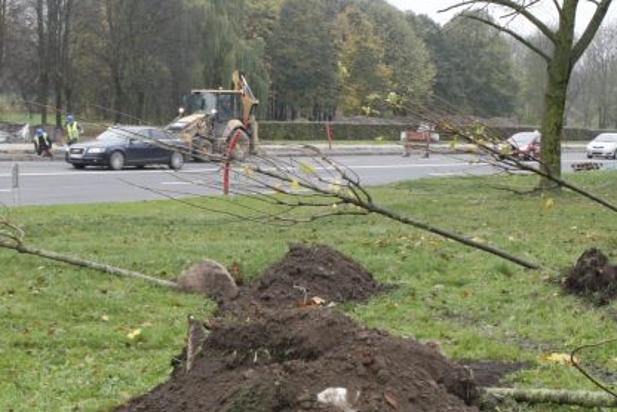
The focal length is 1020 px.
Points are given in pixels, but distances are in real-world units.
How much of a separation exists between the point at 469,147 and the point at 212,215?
10.8 metres

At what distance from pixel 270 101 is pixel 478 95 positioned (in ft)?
47.4

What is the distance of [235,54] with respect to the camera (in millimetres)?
65700

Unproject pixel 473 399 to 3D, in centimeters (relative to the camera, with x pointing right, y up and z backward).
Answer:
(113, -133, -704)

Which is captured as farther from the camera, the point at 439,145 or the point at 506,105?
the point at 506,105

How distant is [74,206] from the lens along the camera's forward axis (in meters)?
20.5

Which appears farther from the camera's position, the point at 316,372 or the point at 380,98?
the point at 380,98

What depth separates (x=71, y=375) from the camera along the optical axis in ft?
27.0

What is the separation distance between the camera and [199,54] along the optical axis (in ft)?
215

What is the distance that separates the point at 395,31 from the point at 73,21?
19.8 meters

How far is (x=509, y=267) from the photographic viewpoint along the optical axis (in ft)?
43.9

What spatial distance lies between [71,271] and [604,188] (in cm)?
1591

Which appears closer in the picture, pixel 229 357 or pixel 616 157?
pixel 229 357

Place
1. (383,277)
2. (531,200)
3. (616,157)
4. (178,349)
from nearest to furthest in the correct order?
(178,349) → (383,277) → (531,200) → (616,157)

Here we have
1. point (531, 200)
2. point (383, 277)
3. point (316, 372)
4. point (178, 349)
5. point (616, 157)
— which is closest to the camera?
point (316, 372)

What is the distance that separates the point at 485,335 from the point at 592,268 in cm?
234

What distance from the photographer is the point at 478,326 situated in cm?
1036

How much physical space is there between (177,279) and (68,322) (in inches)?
93.8

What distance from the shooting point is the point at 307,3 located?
2920 inches

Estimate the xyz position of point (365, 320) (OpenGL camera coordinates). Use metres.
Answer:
(0.59, -1.20, -10.61)

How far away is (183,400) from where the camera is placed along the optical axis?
7.03 metres

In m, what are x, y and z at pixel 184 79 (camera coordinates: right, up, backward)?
(-7.82, 7.98, -63.84)

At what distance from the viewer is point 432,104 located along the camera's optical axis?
1084cm
